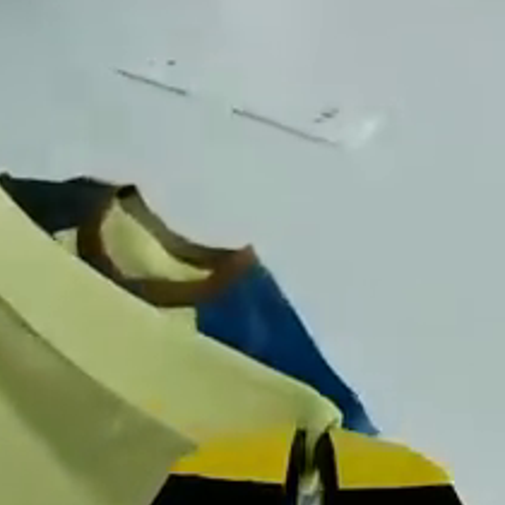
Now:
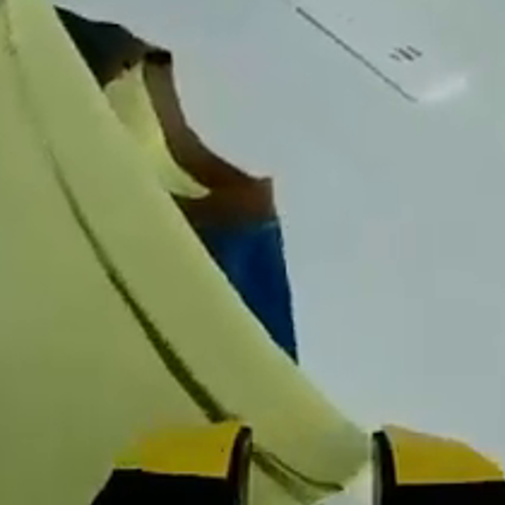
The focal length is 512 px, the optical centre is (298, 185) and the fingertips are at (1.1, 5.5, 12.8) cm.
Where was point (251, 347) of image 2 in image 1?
[257, 383]
